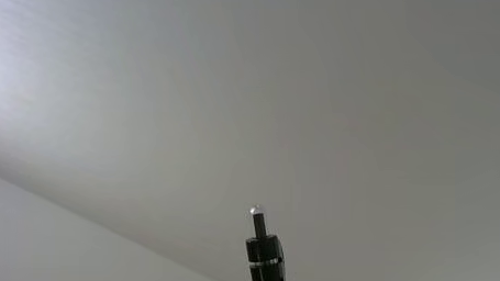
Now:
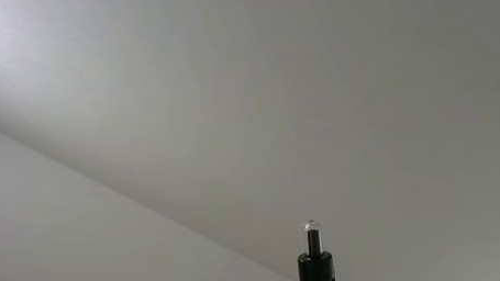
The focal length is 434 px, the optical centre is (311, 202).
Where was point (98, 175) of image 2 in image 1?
[83, 209]
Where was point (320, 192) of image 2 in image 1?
[299, 217]
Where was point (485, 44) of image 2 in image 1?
[441, 65]
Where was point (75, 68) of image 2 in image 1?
[61, 102]
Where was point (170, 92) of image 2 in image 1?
[153, 122]
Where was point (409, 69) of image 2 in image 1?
[374, 92]
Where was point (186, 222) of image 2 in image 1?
[170, 255]
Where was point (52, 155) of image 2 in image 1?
[37, 190]
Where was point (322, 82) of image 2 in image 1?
[295, 107]
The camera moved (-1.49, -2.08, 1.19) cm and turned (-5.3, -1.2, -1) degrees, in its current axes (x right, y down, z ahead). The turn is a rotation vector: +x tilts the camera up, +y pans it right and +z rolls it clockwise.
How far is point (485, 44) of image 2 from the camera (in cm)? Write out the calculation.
In image 1: (441, 65)
Lens distortion: small
With the camera's turn undone = (441, 65) rotated by (5.3, 1.2, 1) degrees = (458, 21)
Disparity in x = 458 − 485 = -27 px
Pixels from centre = 458 − 311 = 147 px
Depth = (focal length × move right − pixels from centre × move ahead) / disparity = (434 × (-1.49) − 147 × 1.19) / (-27) = (-646.66 − 174.93) / (-27) = -821.59 / (-27) = 30.4 cm
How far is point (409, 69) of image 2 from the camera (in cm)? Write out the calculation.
In image 1: (374, 92)
Lens distortion: small
With the camera's turn undone = (374, 92) rotated by (5.3, 1.2, 1) degrees = (388, 49)
Disparity in x = 388 − 409 = -21 px
Pixels from centre = 388 − 311 = 77 px
Depth = (focal length × move right − pixels from centre × move ahead) / disparity = (434 × (-1.49) − 77 × 1.19) / (-21) = (-646.66 − 91.63) / (-21) = -738.29 / (-21) = 35.2 cm
